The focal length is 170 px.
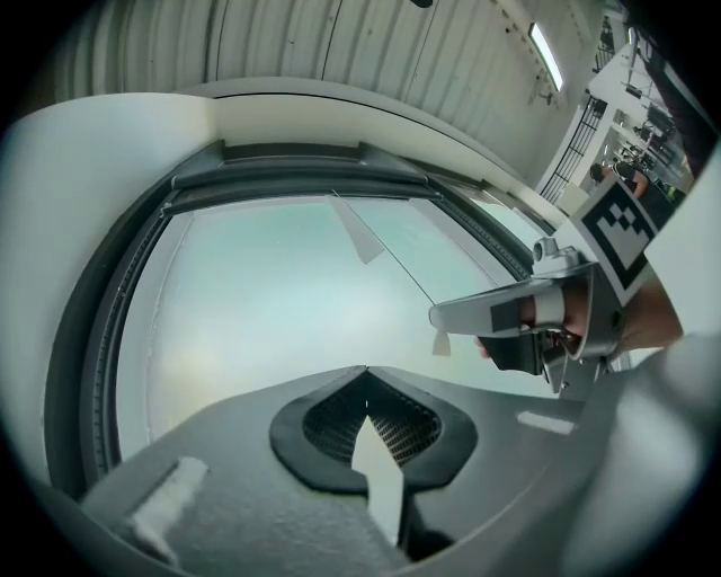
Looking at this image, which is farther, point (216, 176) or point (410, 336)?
point (216, 176)

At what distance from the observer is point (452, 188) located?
54.1 centimetres

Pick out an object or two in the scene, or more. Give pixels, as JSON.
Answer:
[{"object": "cord", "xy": [388, 254]}]

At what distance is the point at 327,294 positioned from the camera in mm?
269

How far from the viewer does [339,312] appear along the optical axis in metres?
0.253

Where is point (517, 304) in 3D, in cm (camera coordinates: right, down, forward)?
(9.9, 1.4, 8.6)

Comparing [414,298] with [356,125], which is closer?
[414,298]

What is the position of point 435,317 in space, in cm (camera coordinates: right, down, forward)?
(6.1, 2.8, 13.4)

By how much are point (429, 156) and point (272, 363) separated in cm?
174.3

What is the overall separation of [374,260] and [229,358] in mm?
296

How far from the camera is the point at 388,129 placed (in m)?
0.940

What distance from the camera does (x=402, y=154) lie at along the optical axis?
3.739 feet

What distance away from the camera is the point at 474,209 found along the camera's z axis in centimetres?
45.8

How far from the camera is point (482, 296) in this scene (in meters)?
0.104

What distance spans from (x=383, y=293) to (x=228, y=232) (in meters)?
0.356

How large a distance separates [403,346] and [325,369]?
0.117 m

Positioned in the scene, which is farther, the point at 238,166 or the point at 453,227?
the point at 453,227

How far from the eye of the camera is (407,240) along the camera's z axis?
42.9 cm
